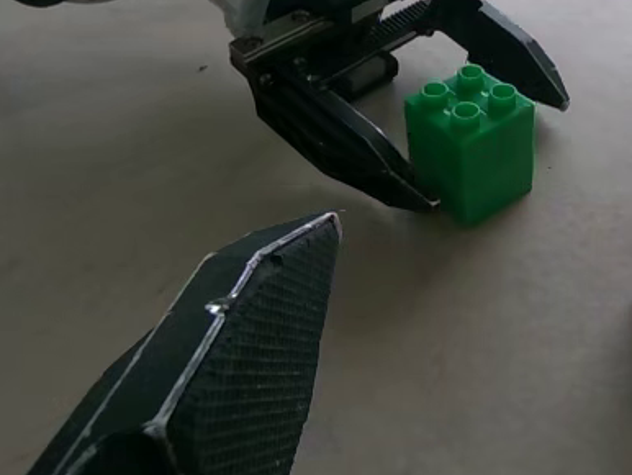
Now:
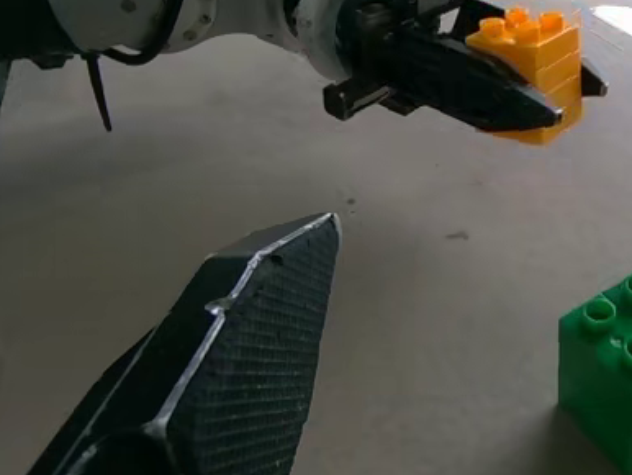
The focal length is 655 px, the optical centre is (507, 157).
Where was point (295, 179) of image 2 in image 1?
[132, 65]
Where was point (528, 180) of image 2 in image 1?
hidden
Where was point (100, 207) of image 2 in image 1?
out of view
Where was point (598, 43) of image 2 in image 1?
out of view
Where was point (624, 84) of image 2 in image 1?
out of view
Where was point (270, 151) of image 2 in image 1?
[97, 45]
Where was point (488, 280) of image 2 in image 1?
hidden
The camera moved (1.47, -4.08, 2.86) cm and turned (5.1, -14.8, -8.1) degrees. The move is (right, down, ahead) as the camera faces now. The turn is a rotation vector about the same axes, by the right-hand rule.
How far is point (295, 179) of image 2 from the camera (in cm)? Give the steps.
Same point in image 1: (132, 65)
Lens distortion: small
Without the rotation = (132, 65) rotated by (-5.1, 14.8, 8.1) degrees = (344, 95)
Parallax in y = 95 - 179 = -84 px
Pixels from centre = 95 - 157 = -62 px
Depth = (focal length * move down - pixels from centre * move ahead) / parallax = (655 * (-4.08) - (-62) * 2.86) / (-84) = (-2672.4 - (-177.32)) / (-84) = -2495.08 / (-84) = 29.7 cm
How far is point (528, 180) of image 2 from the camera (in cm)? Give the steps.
Same point in image 1: hidden, so can't triangulate
Depth by eye ~ 29.2 cm
